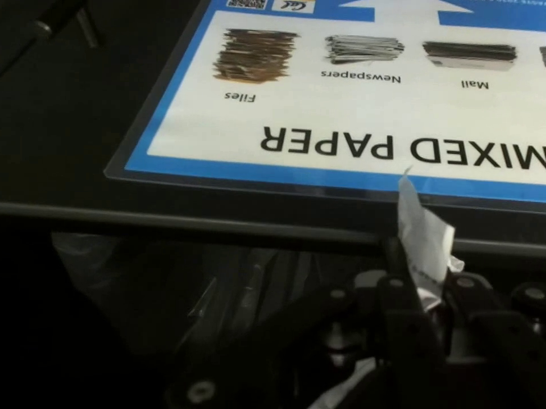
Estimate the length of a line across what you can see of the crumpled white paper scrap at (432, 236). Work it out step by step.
Actual size ≈ 2.1 cm
Edges: (402, 246), (454, 229)
Size in the image = √((454 - 402)² + (246 - 229)²) = 55 px
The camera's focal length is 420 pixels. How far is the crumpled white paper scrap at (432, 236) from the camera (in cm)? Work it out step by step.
Distance = focal length · actual size / size in the image = 420 · 2.1 / 55 = 16.0 cm
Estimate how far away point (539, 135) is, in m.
0.22
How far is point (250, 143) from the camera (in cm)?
21.0
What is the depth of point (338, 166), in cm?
20.3
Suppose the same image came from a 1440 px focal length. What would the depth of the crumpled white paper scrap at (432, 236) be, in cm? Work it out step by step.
Distance = focal length · actual size / size in the image = 1440 · 2.1 / 55 = 55.0 cm
